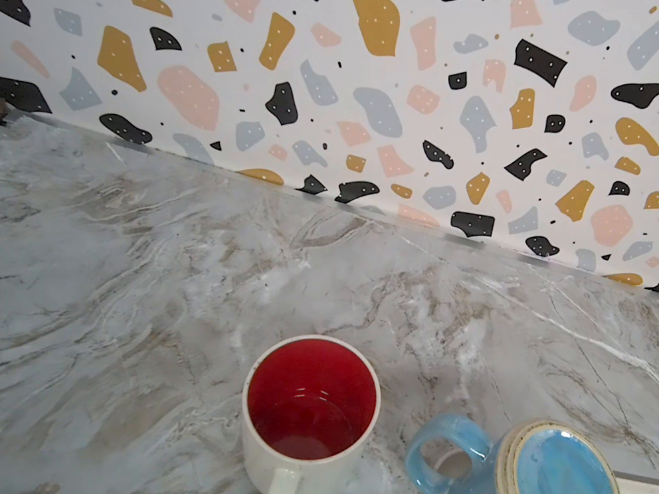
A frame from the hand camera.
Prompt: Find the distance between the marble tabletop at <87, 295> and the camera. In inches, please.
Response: I'd say 16.3 in.

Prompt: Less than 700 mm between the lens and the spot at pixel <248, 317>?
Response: Yes

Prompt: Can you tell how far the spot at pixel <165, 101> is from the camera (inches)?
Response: Roughly 20.9 in from the viewpoint.

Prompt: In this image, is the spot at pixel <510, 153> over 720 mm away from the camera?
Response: No

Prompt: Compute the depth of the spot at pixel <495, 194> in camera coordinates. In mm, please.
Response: Depth: 518 mm.

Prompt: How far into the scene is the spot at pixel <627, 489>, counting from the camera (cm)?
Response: Depth: 32.6 cm.

